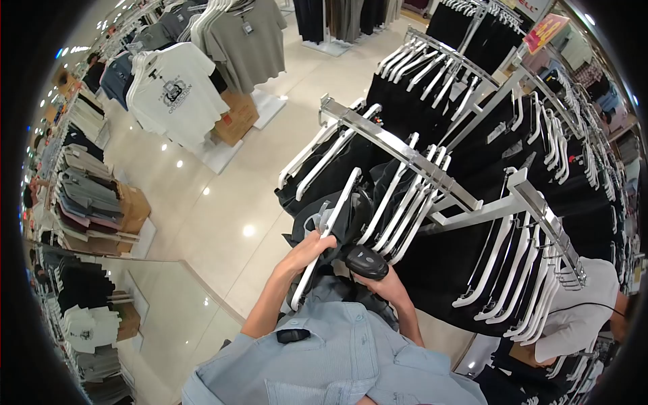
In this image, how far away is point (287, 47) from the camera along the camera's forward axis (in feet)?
6.836

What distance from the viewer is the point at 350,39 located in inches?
70.25

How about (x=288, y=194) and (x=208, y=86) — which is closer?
(x=288, y=194)

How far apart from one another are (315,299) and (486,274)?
0.412 meters

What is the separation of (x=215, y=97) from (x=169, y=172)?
1.891 metres

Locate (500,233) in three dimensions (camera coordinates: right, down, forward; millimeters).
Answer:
(313, 54, 307)

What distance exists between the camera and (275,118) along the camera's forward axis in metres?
1.870

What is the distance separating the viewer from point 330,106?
421mm

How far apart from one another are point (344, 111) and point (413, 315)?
0.464 m

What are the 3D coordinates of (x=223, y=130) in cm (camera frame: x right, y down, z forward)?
(-98.5, -64.1, 150.7)

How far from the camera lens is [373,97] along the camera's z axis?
0.694 meters

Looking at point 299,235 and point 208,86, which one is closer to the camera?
point 299,235

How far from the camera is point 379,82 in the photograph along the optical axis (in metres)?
0.651

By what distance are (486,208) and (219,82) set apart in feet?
5.419

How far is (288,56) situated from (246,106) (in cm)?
116.7

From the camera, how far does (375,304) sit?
515 mm

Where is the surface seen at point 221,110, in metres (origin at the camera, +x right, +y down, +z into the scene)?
(-0.827, -0.677, 1.200)

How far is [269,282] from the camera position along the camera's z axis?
375 mm

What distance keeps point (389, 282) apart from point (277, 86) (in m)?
2.217

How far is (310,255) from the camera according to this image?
0.384m
